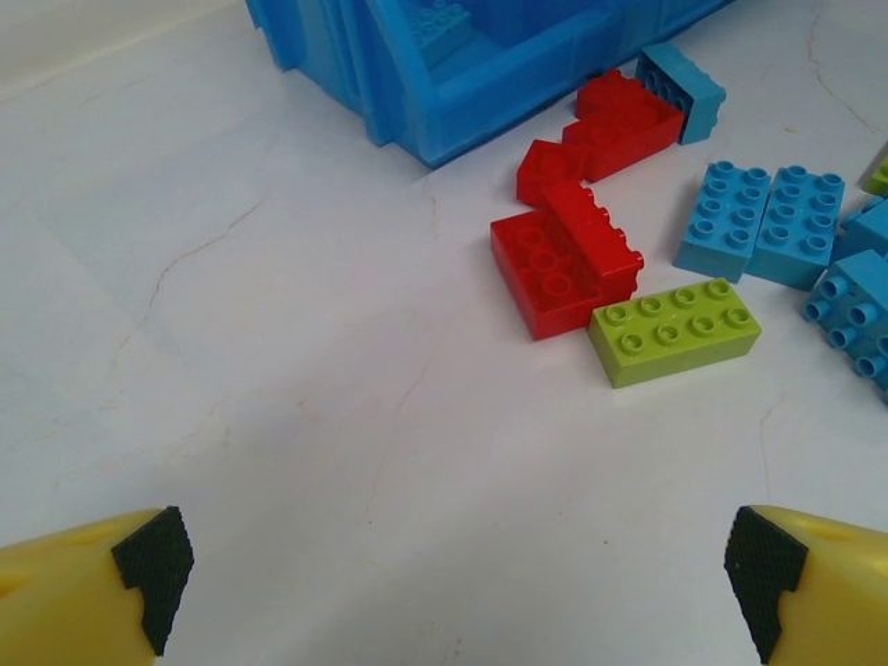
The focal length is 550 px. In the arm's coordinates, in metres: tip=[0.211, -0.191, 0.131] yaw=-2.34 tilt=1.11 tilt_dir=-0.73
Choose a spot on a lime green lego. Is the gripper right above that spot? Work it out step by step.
Lime green lego: pixel (645, 339)
Where the gripper would land: (479, 642)
Error right in the image ≈ 0.075 m
Error up in the image ≈ 0.109 m
Image right, in the arm's axes = (cos(yaw), sin(yaw)) = (cos(-2.34), sin(-2.34)) = (-0.696, -0.718)
Image up, in the arm's axes = (-sin(yaw), cos(yaw)) = (0.718, -0.696)
Move = error right × image right + error up × image up = 0.075 × (-0.696, -0.718) + 0.109 × (0.718, -0.696) = (0.026, -0.130) m
Target = tip + move = (0.211, -0.191) + (0.026, -0.130) = (0.237, -0.321) m
Distance to move = √(0.026² + (-0.130)²) = 0.133 m
Lined up (within 0.02 m)? 0.133 ≥ 0.02, so no
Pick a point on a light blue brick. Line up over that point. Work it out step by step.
Light blue brick: pixel (726, 218)
Where the gripper would land: (479, 642)
Error right in the image ≈ 0.129 m
Error up in the image ≈ 0.178 m
Image right, in the arm's axes = (cos(yaw), sin(yaw)) = (cos(-2.34), sin(-2.34)) = (-0.696, -0.718)
Image up, in the arm's axes = (-sin(yaw), cos(yaw)) = (0.718, -0.696)
Move = error right × image right + error up × image up = 0.129 × (-0.696, -0.718) + 0.178 × (0.718, -0.696) = (0.038, -0.217) m
Target = tip + move = (0.211, -0.191) + (0.038, -0.217) = (0.249, -0.408) m
Distance to move = √(0.038² + (-0.217)²) = 0.220 m
Lined up before the move (within 0.02 m)? 0.220 ≥ 0.02, so no
